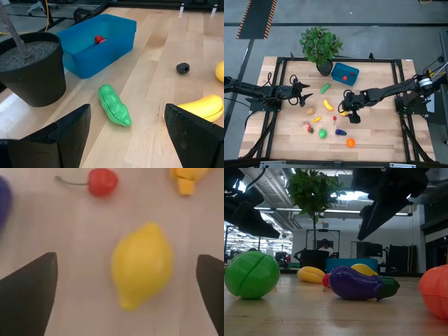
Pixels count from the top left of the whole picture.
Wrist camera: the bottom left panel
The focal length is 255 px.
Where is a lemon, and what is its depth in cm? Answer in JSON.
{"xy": [142, 264], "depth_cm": 16.6}
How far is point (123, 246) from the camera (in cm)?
17.7
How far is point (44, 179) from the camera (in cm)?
22.3
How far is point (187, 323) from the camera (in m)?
0.197
